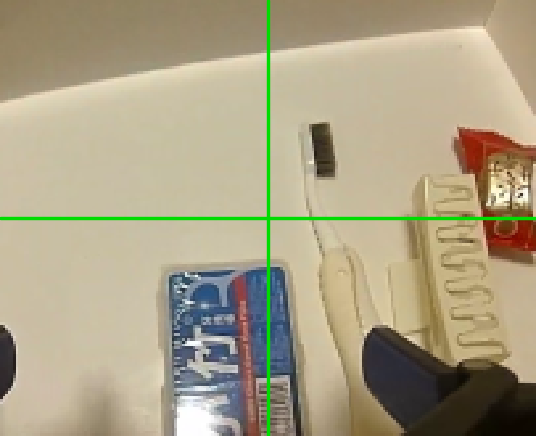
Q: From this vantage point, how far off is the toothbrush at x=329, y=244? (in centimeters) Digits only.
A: 27.6
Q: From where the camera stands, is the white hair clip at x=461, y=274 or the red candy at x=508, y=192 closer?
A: white hair clip
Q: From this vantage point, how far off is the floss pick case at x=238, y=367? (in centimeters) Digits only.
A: 21.9
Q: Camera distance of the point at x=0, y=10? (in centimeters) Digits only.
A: 23.7
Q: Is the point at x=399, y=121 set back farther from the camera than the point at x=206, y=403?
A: Yes.
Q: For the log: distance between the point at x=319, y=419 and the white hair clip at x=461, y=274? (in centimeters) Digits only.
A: 8.8
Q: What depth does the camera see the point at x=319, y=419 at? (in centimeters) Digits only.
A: 24.1
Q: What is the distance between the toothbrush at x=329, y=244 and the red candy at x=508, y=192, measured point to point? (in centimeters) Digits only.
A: 9.6
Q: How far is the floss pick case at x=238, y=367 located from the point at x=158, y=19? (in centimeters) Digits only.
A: 17.7
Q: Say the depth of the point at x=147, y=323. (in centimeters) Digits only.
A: 25.5
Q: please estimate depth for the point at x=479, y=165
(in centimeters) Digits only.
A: 28.7
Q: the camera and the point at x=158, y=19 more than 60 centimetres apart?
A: No.
